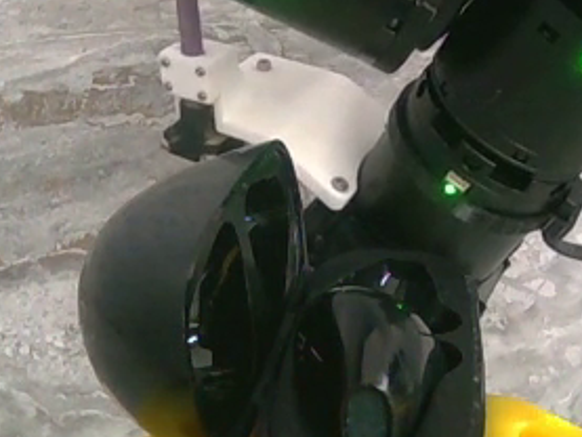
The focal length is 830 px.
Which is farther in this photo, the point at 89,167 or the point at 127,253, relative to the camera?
the point at 89,167

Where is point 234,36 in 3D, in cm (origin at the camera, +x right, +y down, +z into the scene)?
(-3.4, -11.0, 49.5)

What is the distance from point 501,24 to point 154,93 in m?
0.287

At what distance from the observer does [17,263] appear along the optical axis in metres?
0.364

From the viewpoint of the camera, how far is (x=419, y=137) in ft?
0.740

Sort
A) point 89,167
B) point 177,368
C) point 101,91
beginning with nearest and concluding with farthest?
point 177,368 < point 89,167 < point 101,91

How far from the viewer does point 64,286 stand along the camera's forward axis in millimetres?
361

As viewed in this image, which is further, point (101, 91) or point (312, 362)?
point (101, 91)

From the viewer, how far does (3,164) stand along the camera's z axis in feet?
1.306

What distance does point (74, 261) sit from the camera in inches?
14.58

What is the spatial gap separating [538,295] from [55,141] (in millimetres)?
252

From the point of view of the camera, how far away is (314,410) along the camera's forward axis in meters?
0.073

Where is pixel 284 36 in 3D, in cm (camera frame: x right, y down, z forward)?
(-0.4, -11.3, 50.4)

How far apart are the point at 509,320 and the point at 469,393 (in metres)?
0.334

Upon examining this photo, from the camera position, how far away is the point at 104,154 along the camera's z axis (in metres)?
0.414

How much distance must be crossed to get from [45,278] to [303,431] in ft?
1.015

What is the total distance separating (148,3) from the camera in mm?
501

